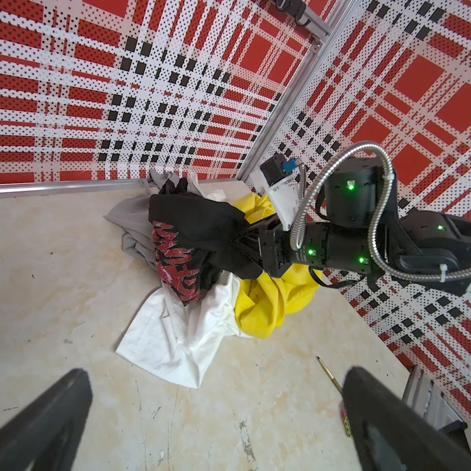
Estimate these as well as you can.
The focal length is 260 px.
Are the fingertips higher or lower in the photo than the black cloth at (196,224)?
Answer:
lower
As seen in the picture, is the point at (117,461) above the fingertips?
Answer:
no
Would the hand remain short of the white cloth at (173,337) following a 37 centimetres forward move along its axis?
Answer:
no
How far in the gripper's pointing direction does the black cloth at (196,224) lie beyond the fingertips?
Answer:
32 centimetres
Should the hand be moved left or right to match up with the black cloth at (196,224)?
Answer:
left
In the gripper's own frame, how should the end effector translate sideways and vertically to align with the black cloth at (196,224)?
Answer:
3 centimetres to the left / 9 centimetres down
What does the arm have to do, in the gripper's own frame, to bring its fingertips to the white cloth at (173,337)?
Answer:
7 centimetres to the left / 25 centimetres down / 25 centimetres forward
